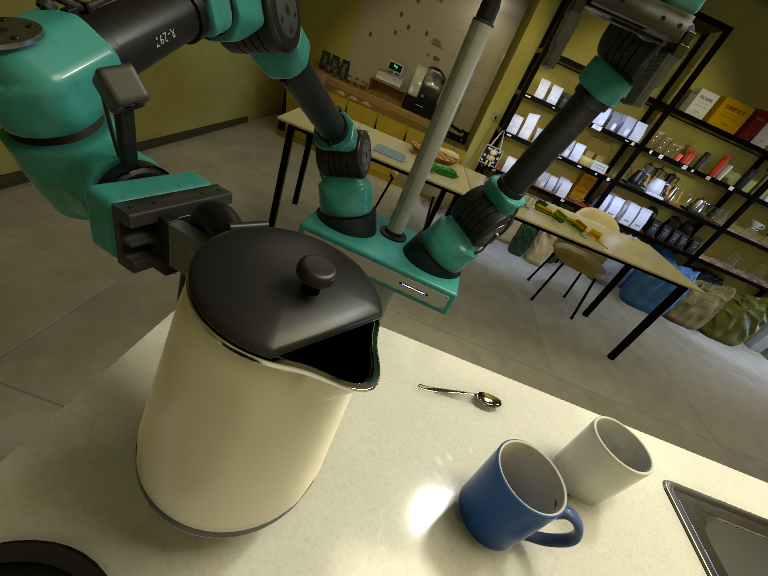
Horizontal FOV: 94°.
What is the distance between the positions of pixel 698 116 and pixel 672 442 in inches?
111.00

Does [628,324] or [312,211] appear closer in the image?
[312,211]

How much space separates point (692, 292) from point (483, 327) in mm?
2773

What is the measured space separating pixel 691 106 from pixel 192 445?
14.356 ft

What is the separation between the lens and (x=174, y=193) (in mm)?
300

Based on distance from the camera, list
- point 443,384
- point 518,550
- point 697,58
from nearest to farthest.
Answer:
1. point 518,550
2. point 443,384
3. point 697,58

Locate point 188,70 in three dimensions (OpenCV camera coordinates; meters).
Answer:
(-1.549, -1.723, 2.850)

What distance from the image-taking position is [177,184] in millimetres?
312

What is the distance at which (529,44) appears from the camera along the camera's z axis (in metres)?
3.358

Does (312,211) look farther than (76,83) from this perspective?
Yes

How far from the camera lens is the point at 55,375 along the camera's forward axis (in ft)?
4.091

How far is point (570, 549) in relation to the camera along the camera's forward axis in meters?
0.426

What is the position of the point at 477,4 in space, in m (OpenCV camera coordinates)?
(1.000, -3.032, 3.847)

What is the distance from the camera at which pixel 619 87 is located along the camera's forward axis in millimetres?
669

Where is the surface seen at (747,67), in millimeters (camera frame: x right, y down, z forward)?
(3225, -1957, 3192)

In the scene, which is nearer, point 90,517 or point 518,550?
point 90,517

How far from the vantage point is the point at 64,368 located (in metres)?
1.276

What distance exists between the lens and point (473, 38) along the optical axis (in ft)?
2.709

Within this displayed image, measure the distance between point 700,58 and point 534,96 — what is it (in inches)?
58.74

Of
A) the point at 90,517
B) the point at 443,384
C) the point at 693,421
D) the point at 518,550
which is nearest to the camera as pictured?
the point at 90,517

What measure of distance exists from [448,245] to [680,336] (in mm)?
3926

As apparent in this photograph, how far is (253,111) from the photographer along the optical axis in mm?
4134

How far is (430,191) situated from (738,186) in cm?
303.8
